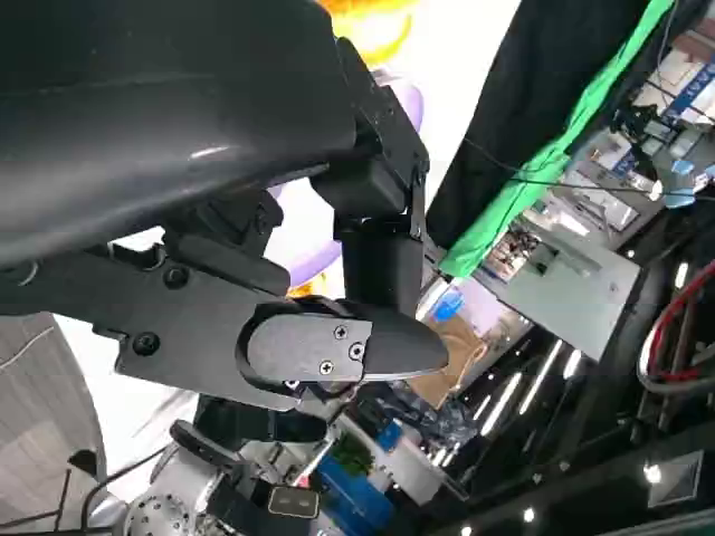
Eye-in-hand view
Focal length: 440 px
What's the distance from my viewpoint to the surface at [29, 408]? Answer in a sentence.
The range from the camera to the surface at [29, 408] is 4.6 feet.
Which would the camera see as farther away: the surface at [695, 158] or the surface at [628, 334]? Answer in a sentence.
Depth comparison of the surface at [695, 158] and the surface at [628, 334]: the farther is the surface at [628, 334].
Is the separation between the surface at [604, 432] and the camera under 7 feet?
nope
